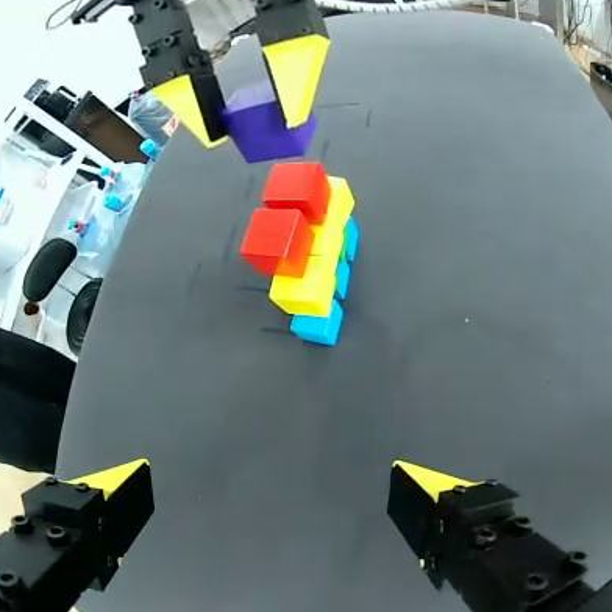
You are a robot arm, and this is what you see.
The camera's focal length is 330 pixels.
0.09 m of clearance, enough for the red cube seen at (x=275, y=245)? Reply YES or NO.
YES
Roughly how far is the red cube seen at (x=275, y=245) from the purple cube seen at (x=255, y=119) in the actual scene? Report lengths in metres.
0.071 m or so.
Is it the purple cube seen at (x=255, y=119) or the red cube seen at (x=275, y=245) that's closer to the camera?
Closer: the purple cube
